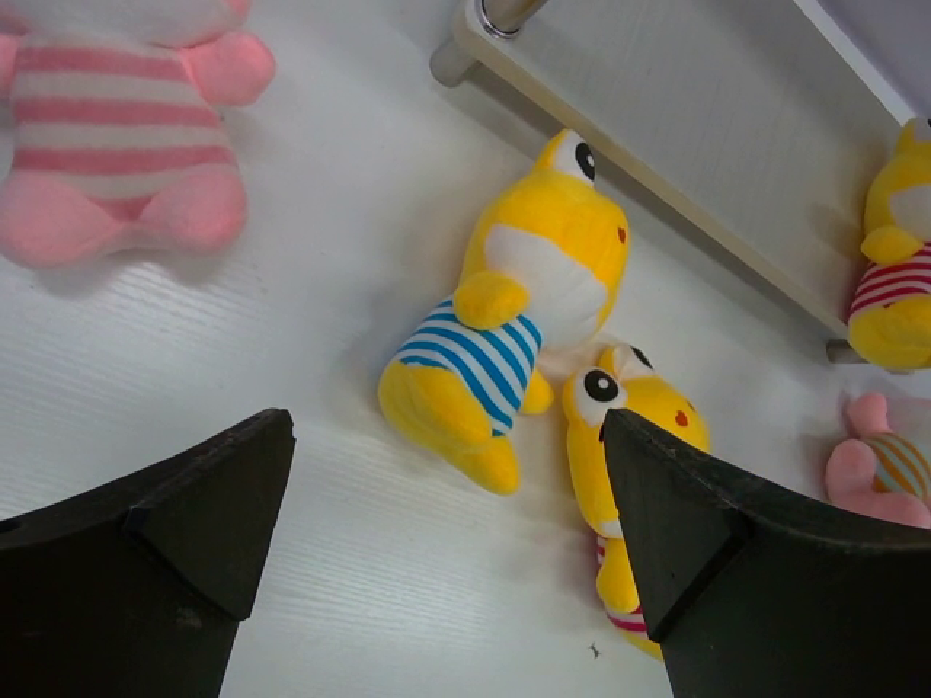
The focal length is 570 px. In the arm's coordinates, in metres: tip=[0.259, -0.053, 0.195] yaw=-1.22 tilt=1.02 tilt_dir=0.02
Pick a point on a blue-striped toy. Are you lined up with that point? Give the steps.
Blue-striped toy: pixel (550, 240)
Going straight down, the gripper lands at: (301, 403)
Error right in the image ≈ 0.106 m
Error up in the image ≈ 0.083 m
Image right, in the arm's axes = (cos(yaw), sin(yaw)) = (cos(-1.22), sin(-1.22)) = (0.344, -0.939)
Image up, in the arm's axes = (-sin(yaw), cos(yaw)) = (0.939, 0.344)
Move = error right × image right + error up × image up = 0.106 × (0.344, -0.939) + 0.083 × (0.939, 0.344) = (0.114, -0.071) m
Target = tip + move = (0.259, -0.053) + (0.114, -0.071) = (0.373, -0.124) m
Distance to move = √(0.114² + (-0.071)²) = 0.134 m
Lined up (within 0.02 m)? 0.134 ≥ 0.02, so no
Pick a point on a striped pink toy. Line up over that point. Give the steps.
Striped pink toy: pixel (124, 160)
Going straight down, the gripper lands at: (301, 403)
Error right in the image ≈ -0.083 m
Error up in the image ≈ 0.096 m
Image right, in the arm's axes = (cos(yaw), sin(yaw)) = (cos(-1.22), sin(-1.22)) = (0.344, -0.939)
Image up, in the arm's axes = (-sin(yaw), cos(yaw)) = (0.939, 0.344)
Move = error right × image right + error up × image up = -0.083 × (0.344, -0.939) + 0.096 × (0.939, 0.344) = (0.062, 0.111) m
Target = tip + move = (0.259, -0.053) + (0.062, 0.111) = (0.321, 0.058) m
Distance to move = √(0.062² + 0.111²) = 0.127 m
Lined up before moving (within 0.02 m)? 0.127 ≥ 0.02, so no
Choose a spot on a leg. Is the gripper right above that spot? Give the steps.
Leg: pixel (50, 224)
Going straight down, the gripper lands at: (301, 403)
Error right in the image ≈ -0.107 m
Error up in the image ≈ 0.071 m
Image right, in the arm's axes = (cos(yaw), sin(yaw)) = (cos(-1.22), sin(-1.22)) = (0.344, -0.939)
Image up, in the arm's axes = (-sin(yaw), cos(yaw)) = (0.939, 0.344)
Move = error right × image right + error up × image up = -0.107 × (0.344, -0.939) + 0.071 × (0.939, 0.344) = (0.030, 0.125) m
Target = tip + move = (0.259, -0.053) + (0.030, 0.125) = (0.289, 0.072) m
Distance to move = √(0.030² + 0.125²) = 0.129 m
Lined up (within 0.02 m)? 0.129 ≥ 0.02, so no
